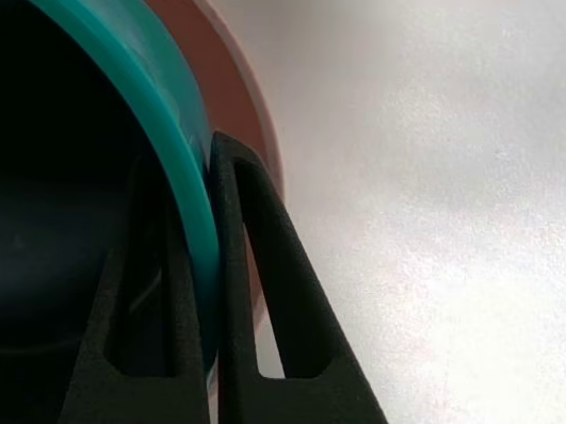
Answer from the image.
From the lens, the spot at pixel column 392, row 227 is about 24 centimeters away.
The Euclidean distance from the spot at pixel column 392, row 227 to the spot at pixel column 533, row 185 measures 4 centimeters.
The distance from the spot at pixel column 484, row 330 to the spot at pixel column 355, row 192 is 6 centimeters.
